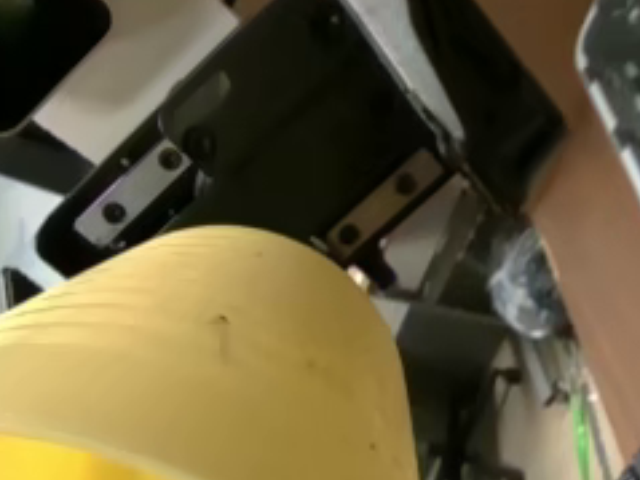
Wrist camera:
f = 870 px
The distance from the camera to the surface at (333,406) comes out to 10.5 cm.
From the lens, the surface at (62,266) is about 22.6 cm away.
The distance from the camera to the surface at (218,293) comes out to 11.7 cm.
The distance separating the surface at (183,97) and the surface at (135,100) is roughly 7.0 cm.
